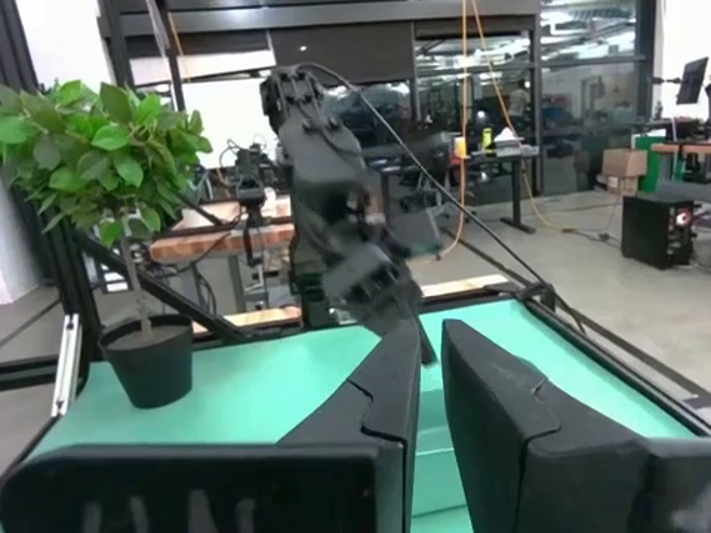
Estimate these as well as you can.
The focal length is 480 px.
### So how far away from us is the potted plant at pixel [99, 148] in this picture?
Seen from the camera, the potted plant at pixel [99, 148] lies at a depth of 0.51 m.

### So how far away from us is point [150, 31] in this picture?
Seen from the camera, point [150, 31] lies at a depth of 3.68 m.

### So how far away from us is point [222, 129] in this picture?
Seen from the camera, point [222, 129] lies at a depth of 3.82 m.

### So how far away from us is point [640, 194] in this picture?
Seen from the camera, point [640, 194] lies at a depth of 3.17 m.

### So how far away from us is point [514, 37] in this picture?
Seen from the camera, point [514, 37] lies at a depth of 4.45 m.

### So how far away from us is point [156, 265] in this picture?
Seen from the camera, point [156, 265] lies at a depth of 1.68 m.

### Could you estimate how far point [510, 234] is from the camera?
Point [510, 234] appears at a camera distance of 4.19 m.

